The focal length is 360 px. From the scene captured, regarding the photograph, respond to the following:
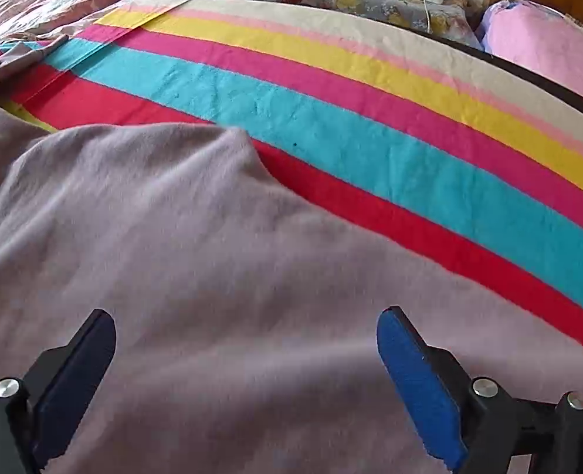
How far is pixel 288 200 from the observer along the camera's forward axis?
18.8 centimetres

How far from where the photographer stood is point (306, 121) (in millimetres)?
247

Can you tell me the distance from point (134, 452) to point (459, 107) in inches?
12.15

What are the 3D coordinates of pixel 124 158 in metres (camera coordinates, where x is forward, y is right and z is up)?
(0.207, -0.105, 0.049)

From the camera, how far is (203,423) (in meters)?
0.126

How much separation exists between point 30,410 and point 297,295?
0.121 metres

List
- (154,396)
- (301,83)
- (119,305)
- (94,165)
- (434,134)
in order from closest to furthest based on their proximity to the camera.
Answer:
(154,396), (119,305), (94,165), (434,134), (301,83)

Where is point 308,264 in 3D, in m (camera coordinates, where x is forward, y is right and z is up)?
(0.171, 0.008, -0.013)

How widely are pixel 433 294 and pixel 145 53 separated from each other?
0.344 metres

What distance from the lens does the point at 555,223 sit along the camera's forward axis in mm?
197

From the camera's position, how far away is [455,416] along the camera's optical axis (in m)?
0.068

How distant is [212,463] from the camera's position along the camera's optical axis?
0.118m

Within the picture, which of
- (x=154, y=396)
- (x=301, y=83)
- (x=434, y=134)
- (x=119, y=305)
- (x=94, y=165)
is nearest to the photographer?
(x=154, y=396)

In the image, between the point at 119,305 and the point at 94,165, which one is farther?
the point at 94,165

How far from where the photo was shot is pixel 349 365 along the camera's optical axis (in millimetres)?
146

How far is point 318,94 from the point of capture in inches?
10.37

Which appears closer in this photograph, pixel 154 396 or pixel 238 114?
pixel 154 396

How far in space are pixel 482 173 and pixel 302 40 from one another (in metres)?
0.210

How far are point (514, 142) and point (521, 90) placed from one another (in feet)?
0.292

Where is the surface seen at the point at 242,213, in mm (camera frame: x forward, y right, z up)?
(184, -25, 12)

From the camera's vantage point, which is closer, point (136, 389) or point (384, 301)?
point (136, 389)

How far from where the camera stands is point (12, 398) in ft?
0.185

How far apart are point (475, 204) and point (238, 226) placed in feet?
0.477
